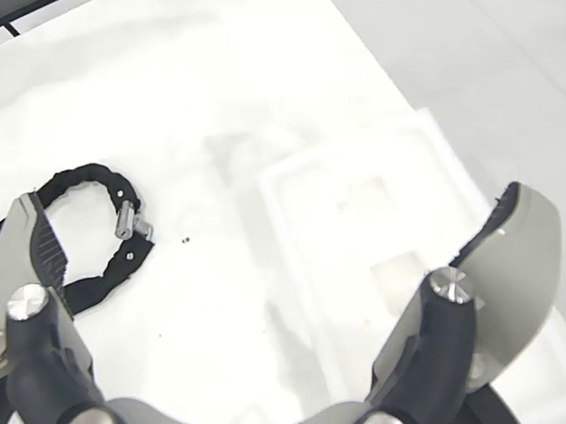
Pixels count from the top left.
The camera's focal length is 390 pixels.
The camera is 429 millimetres above the table.
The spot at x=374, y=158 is 28 millimetres above the table.
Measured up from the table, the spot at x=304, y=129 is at 0 millimetres.
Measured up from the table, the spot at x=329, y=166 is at 31 millimetres.
